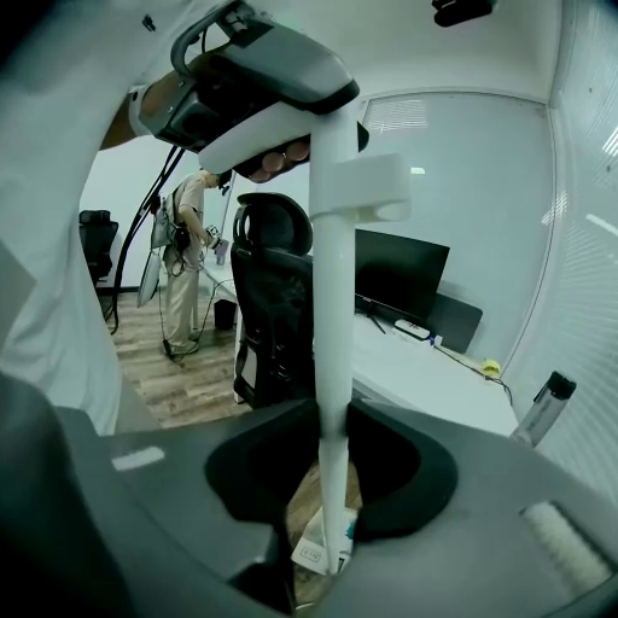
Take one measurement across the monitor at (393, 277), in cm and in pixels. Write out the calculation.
Physical size ≈ 35.0 cm
Opposite edges: (387, 306), (403, 236)
Apparent size = √((403 - 387)² + (306 - 236)²) = 72 px
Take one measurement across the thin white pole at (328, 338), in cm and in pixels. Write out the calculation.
Physical size ≈ 2.0 cm
Opposite edges: (314, 338), (351, 339)
Apparent size = √((351 - 314)² + (339 - 338)²) = 37 px
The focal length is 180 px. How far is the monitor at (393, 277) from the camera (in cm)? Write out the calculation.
Depth = focal length × physical size / apparent size = 180 × 35.0 / 72 = 87.5 cm
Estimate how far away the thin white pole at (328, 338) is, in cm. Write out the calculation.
Depth = focal length × physical size / apparent size = 180 × 2.0 / 37 = 9.7 cm
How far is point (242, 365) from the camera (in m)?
0.728
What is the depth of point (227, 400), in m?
1.085
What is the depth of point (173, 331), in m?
1.188
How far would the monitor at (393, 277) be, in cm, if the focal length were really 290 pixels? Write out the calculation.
Depth = focal length × physical size / apparent size = 290 × 35.0 / 72 = 141.0 cm
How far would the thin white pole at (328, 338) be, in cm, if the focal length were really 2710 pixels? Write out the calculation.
Depth = focal length × physical size / apparent size = 2710 × 2.0 / 37 = 146.5 cm
